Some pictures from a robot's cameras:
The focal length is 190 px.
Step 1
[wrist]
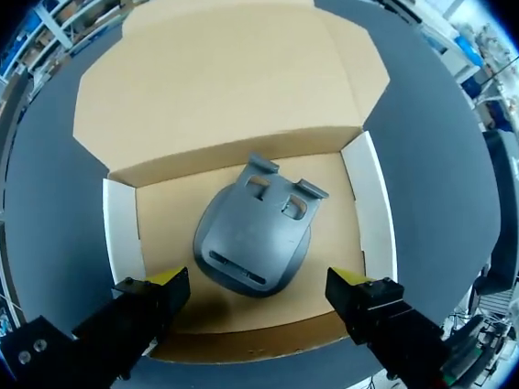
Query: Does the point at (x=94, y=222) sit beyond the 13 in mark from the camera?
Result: No.
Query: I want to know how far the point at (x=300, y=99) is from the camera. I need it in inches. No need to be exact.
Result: That's 5 in.
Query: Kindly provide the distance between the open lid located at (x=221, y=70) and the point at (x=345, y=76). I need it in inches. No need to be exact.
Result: About 4 in, straight-line.
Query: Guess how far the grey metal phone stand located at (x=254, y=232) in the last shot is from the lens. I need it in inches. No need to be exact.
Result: It's roughly 5 in from the lens.
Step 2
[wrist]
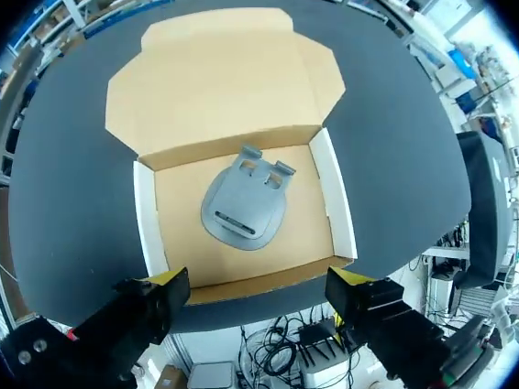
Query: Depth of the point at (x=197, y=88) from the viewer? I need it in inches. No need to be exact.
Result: The point at (x=197, y=88) sits about 7 in away.
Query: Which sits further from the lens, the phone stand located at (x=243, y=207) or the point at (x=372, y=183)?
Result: It's the point at (x=372, y=183).
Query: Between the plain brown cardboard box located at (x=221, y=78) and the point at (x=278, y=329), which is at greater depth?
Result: The point at (x=278, y=329) is farther.
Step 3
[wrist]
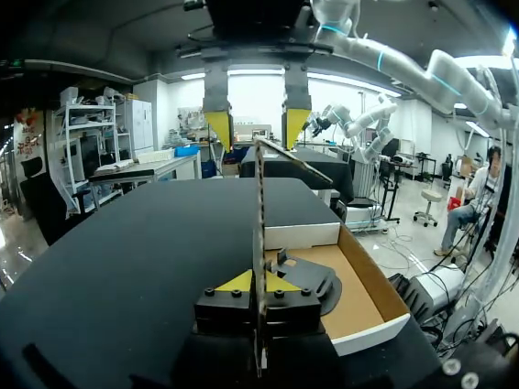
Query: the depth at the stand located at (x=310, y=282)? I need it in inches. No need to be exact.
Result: The stand located at (x=310, y=282) sits about 8 in away.
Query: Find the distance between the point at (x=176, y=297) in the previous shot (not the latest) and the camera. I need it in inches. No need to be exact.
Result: About 3 in from the camera.
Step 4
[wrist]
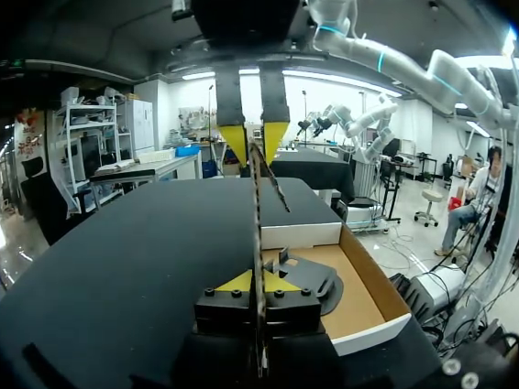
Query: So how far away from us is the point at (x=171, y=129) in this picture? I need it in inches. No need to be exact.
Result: Estimated at 174 in.
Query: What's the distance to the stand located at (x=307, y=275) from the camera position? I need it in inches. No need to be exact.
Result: 9 in, roughly.
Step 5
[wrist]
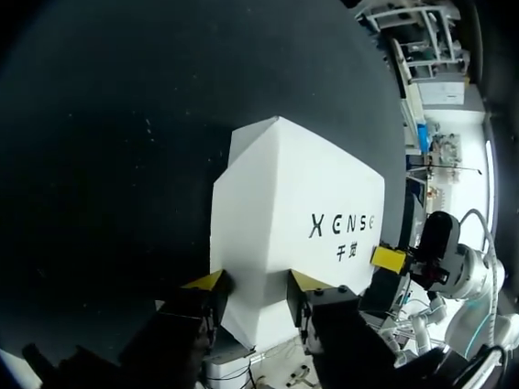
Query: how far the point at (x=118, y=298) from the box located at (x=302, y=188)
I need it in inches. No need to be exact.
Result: The distance is about 5 in.
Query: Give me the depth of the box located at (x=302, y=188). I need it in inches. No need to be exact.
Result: It's about 4 in away.
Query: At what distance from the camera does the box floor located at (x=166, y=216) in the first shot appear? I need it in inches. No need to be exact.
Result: It's about 6 in away.
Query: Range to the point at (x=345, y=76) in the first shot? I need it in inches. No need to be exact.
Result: Close to 5 in.
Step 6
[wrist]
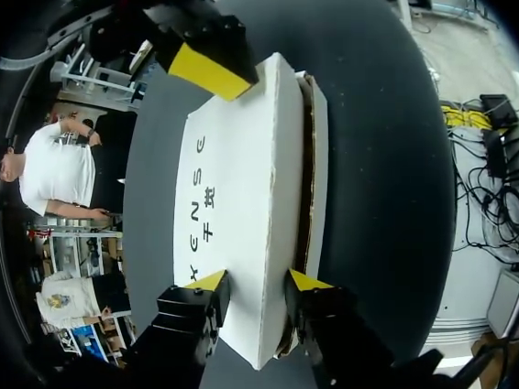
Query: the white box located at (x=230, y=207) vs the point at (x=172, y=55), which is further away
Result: It's the white box located at (x=230, y=207).
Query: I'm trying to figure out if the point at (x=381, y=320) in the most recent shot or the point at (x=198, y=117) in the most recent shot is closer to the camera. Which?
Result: Going with the point at (x=381, y=320) in the most recent shot.
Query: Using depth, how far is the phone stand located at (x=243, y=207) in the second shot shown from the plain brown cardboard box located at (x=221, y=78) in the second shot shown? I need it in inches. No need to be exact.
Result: It comes to 6 in.
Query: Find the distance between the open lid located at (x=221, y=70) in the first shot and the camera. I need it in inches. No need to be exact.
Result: Around 4 in.
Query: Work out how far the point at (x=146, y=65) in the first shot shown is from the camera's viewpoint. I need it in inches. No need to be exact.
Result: Roughly 4 in from the viewpoint.
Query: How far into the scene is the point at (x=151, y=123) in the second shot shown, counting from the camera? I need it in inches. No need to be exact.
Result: 6 in.
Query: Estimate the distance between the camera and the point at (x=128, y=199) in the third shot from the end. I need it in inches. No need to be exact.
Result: That's 22 in.
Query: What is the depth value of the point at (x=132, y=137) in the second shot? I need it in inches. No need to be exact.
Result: The depth is 6 in.
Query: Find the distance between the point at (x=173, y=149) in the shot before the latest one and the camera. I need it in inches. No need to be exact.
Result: Close to 4 in.
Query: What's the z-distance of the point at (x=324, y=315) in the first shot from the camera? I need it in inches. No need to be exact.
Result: Roughly 5 in from the viewpoint.
